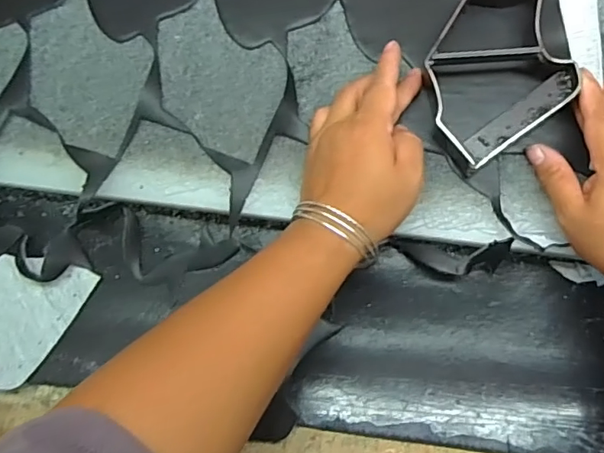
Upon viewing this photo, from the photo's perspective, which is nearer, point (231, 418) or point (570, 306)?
point (231, 418)

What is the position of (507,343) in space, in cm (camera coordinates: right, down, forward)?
(16.0, 9.0, 40.0)

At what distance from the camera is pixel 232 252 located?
1.426 feet

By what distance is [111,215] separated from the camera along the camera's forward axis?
1.487 ft

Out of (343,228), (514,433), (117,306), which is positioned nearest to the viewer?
(343,228)

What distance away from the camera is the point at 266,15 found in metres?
0.415

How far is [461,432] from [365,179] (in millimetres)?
197

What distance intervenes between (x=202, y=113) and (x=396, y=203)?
0.574ft

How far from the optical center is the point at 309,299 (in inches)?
12.51

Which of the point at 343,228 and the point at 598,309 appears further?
the point at 598,309

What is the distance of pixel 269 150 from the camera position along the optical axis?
40.4 centimetres

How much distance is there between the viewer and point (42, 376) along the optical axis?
16.67 inches

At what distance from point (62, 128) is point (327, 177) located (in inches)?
8.89

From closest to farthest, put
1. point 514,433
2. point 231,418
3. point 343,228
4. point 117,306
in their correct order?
point 231,418, point 343,228, point 514,433, point 117,306

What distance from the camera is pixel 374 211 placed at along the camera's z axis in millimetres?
338

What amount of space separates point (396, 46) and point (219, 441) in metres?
0.274

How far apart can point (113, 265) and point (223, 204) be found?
0.374ft

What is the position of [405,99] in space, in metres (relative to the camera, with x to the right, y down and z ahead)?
(0.077, -0.094, 0.373)

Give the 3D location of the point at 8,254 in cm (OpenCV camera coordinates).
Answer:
(-23.5, 2.0, 45.3)

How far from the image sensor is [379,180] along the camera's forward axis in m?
0.332

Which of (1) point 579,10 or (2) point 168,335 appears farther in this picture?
(1) point 579,10

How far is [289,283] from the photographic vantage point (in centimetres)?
31.4

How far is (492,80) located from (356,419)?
272 millimetres
